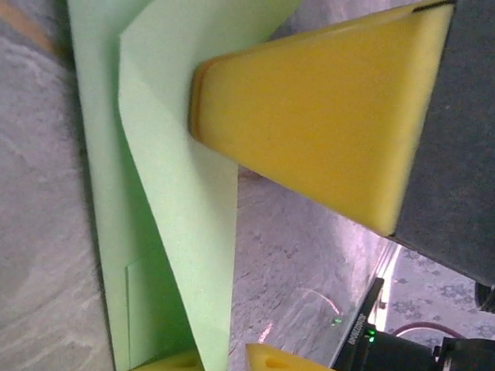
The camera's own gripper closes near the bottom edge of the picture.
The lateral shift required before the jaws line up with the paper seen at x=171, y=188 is 1 cm to the left.
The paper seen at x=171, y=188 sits 7 cm from the camera.
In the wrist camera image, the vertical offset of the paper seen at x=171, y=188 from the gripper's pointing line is 5 cm up.
